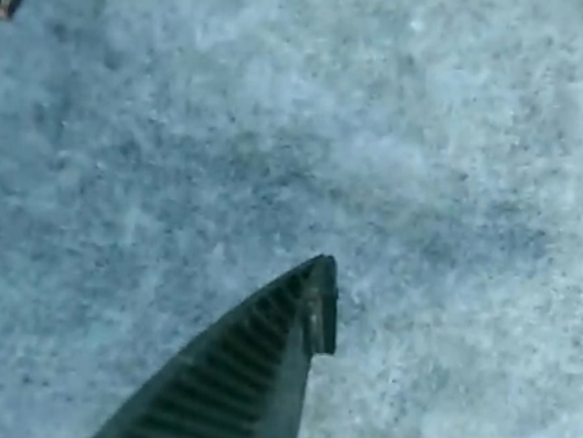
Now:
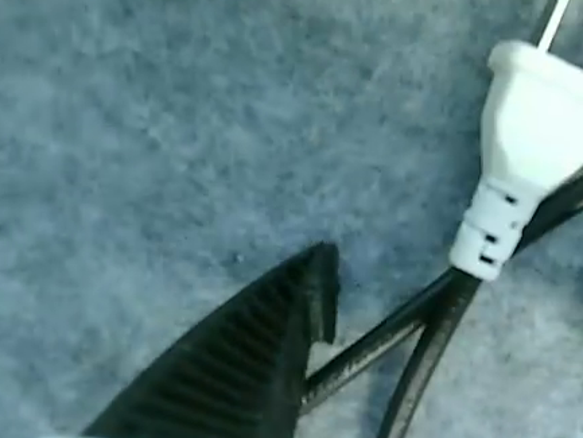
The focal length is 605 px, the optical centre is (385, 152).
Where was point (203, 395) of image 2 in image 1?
on the gripper
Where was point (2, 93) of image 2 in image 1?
out of view
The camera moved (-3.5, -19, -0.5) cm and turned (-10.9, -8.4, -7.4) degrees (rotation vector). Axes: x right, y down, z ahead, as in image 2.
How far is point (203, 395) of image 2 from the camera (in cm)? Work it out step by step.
Same point in image 1: it moves with the camera, so can't triangulate
Estimated depth ≈ 8.6 cm
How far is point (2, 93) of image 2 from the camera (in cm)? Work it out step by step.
Same point in image 1: out of view, so can't triangulate
Estimated depth ≈ 11.6 cm
